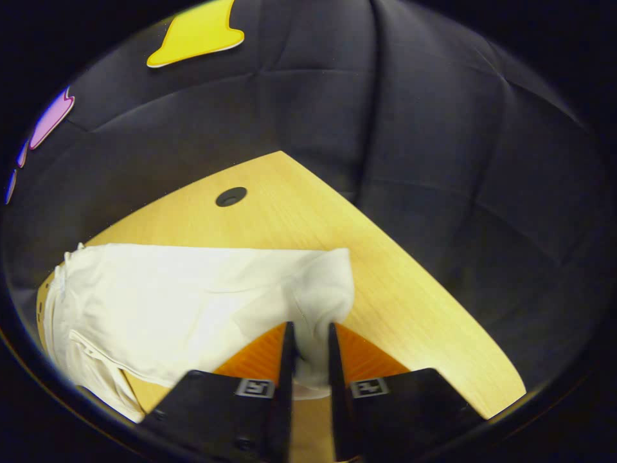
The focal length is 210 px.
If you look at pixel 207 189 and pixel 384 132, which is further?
pixel 384 132

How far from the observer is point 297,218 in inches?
9.13

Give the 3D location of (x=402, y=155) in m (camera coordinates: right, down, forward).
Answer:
(0.220, -0.200, 0.417)

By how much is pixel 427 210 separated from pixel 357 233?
1.175ft

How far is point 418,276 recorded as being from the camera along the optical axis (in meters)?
0.151

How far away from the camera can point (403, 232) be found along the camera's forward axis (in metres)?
0.527

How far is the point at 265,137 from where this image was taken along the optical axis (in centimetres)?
43.2

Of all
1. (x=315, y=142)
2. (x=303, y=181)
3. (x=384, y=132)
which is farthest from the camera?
(x=315, y=142)

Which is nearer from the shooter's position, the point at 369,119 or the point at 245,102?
the point at 245,102

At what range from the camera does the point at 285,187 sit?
29.4cm

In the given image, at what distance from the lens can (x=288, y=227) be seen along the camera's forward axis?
0.729ft

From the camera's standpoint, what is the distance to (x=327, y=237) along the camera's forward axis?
20.0 centimetres

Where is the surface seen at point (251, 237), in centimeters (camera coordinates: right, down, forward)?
(-6.3, 0.7, 22.1)

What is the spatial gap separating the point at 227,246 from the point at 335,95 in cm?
45.9

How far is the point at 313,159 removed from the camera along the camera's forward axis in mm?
515

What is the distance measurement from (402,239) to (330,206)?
389mm

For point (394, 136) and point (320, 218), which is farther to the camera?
point (394, 136)

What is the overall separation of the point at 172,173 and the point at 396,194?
1.768 ft

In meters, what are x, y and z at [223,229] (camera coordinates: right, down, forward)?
(-0.106, -0.004, 0.244)

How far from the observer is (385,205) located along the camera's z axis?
0.525 meters

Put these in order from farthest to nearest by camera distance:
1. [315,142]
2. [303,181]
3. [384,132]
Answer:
[315,142] → [384,132] → [303,181]

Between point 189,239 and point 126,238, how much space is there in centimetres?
18.7

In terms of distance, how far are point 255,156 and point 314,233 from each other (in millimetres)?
349
